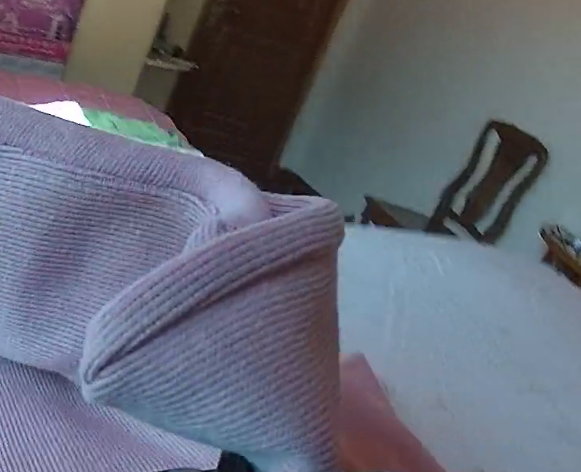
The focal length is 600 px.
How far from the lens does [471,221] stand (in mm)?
2530

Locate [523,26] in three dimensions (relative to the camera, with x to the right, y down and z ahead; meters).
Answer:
(1.042, -0.969, 2.444)

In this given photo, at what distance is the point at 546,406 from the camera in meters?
0.46

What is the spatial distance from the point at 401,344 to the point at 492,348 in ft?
0.38

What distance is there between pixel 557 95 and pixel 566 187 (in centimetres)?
40.4

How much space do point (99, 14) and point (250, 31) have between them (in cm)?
101.5

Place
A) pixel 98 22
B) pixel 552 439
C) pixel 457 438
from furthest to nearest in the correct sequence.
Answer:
pixel 98 22 > pixel 552 439 > pixel 457 438

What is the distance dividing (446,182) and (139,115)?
1518 mm

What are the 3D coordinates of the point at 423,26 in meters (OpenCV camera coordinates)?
(0.687, -1.099, 2.933)

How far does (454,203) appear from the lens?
2.64m

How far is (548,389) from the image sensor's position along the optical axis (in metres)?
0.49

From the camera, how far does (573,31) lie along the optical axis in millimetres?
2233

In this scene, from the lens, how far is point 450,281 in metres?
0.62

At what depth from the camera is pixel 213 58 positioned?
3.06 meters

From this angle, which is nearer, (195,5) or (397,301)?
(397,301)

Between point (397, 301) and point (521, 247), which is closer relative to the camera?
point (397, 301)

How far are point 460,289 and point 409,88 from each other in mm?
2542

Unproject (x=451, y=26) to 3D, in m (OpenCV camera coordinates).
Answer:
(0.796, -1.054, 2.782)

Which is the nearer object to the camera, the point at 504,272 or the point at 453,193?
the point at 504,272

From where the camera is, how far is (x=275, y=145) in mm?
3543

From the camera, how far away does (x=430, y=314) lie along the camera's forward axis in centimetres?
53.0

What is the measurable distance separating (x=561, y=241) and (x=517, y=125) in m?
0.74

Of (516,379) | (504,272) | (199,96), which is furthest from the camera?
(199,96)
